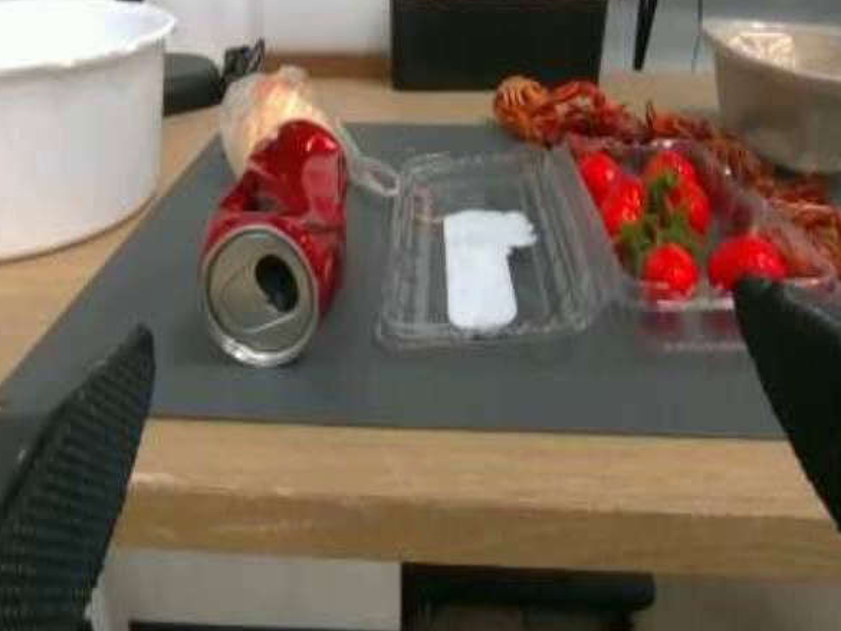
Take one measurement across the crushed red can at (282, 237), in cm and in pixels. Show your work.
Physical size ≈ 13.2 cm
Edges: (228, 352), (331, 134)
Size in pixels = √((331 - 228)² + (352 - 134)²) = 241 px
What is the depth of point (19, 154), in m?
0.399
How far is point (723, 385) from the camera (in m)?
0.304
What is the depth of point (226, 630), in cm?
119.3
